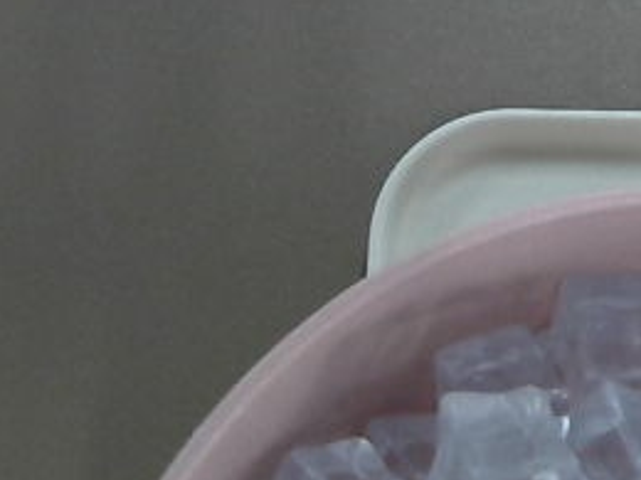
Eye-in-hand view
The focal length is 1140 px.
Estimate the distance from the camera to the surface at (1,65). I need it in inches. No need to be exact. Return JSON.
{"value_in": 13}
Estimate the distance from the camera to the surface at (560,52). I need it in inches. No need to be exact. Return JSON.
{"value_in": 12}
Estimate the distance from the camera to the surface at (595,350). I need it in inches. No need to be exact. Return JSON.
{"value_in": 8}
Estimate the distance from the camera to the surface at (375,200). I need it in inches. No need to be exact. Return JSON.
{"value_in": 12}
Estimate the distance from the camera to the surface at (200,392). I need it in inches. No need to be exact. Return JSON.
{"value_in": 12}
Estimate the distance from the camera to the surface at (610,427). I need it in inches. No need to be exact. Return JSON.
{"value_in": 8}
